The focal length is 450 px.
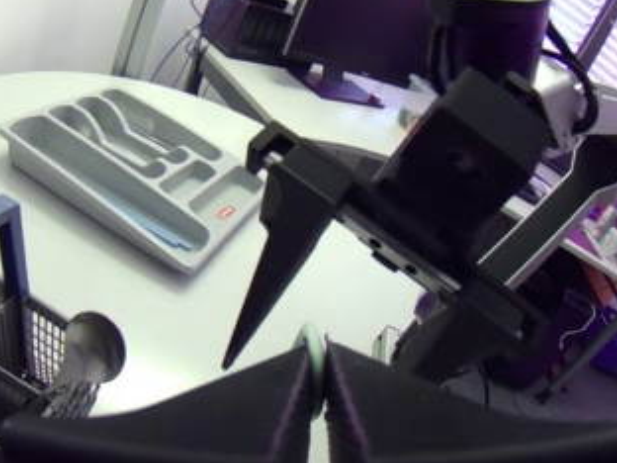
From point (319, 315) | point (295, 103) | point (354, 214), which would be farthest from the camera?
point (295, 103)

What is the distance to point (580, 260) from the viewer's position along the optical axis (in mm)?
1728

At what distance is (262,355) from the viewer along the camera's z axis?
49.5cm

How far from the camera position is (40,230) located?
0.49 metres

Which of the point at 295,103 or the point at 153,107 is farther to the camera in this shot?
the point at 295,103

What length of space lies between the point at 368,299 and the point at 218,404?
61.6cm

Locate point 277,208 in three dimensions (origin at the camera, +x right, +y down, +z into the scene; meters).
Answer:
(-0.012, -0.009, 0.178)

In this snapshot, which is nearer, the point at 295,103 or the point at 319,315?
the point at 319,315

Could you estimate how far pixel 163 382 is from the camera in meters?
0.41

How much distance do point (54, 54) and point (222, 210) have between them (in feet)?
2.38

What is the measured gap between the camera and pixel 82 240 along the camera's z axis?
0.51 m

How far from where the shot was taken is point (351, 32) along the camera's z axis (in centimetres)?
132.1

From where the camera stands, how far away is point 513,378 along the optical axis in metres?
1.76

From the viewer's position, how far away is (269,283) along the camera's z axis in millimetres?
175

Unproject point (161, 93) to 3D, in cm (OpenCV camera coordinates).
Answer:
(-33.2, -30.9, 94.0)

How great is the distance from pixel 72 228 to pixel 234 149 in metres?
0.41

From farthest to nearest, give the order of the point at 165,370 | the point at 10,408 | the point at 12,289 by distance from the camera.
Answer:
the point at 165,370 > the point at 12,289 > the point at 10,408

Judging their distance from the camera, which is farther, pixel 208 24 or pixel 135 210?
pixel 208 24

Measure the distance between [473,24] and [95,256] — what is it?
0.48 metres

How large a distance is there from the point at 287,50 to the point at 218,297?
929 millimetres

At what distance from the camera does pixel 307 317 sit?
0.57m

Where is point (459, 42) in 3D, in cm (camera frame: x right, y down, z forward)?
(6.8, -8.5, 18.2)

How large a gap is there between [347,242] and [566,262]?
4.554ft
